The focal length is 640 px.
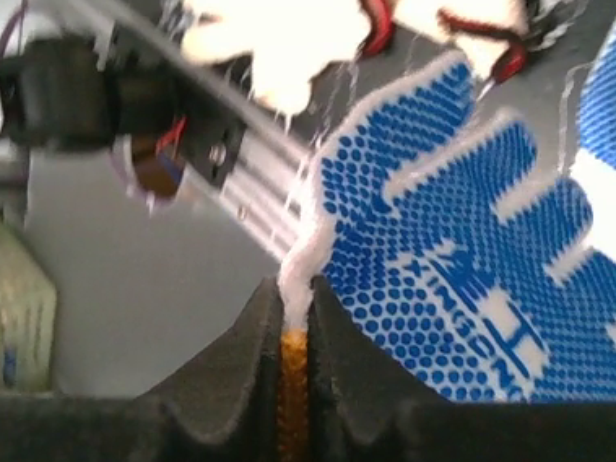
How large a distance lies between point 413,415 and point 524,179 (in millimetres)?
174

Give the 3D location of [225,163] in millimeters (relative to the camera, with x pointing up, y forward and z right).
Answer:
(56, 523, -68)

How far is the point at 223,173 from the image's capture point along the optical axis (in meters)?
0.527

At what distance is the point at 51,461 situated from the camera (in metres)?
0.031

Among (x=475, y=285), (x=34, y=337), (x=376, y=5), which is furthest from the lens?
(x=34, y=337)

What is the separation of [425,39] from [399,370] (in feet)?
1.059

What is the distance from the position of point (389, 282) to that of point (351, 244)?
0.013m

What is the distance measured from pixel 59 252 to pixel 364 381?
76.0cm

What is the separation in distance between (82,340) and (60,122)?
1.299 feet

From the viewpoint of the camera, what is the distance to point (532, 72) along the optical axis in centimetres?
33.6

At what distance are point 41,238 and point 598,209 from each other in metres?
0.692

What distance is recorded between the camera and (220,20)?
0.501 metres

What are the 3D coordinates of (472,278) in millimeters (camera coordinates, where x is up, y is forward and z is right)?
(-12, 167, 43)

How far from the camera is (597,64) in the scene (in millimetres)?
305

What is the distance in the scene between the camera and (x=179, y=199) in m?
0.582

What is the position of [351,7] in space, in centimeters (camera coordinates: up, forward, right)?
(13.6, 38.2, 2.7)

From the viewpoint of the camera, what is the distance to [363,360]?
92 millimetres

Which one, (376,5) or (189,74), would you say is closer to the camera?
(376,5)

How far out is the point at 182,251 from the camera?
59.1cm

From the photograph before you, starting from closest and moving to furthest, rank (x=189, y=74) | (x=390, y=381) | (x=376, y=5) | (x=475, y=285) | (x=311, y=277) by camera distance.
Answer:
(x=390, y=381) → (x=311, y=277) → (x=475, y=285) → (x=376, y=5) → (x=189, y=74)

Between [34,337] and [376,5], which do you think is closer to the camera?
[376,5]

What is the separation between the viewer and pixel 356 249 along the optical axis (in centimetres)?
15.5

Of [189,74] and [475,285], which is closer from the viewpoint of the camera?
[475,285]
